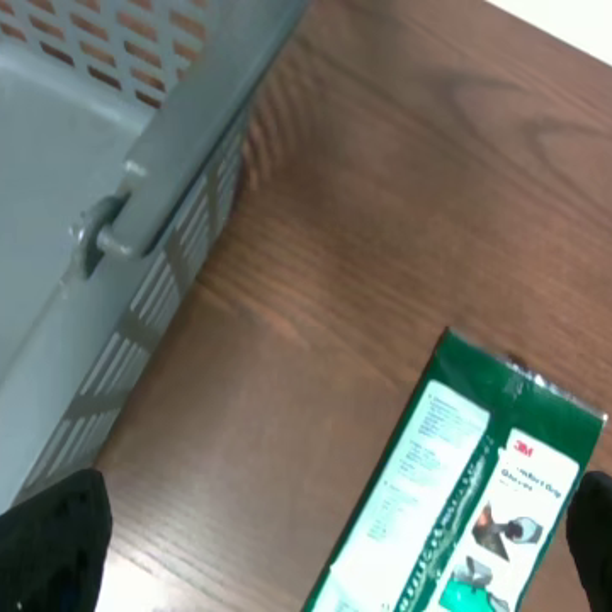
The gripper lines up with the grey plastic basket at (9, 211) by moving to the left.
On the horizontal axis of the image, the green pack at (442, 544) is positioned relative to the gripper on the right.
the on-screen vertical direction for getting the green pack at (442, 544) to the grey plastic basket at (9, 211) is up
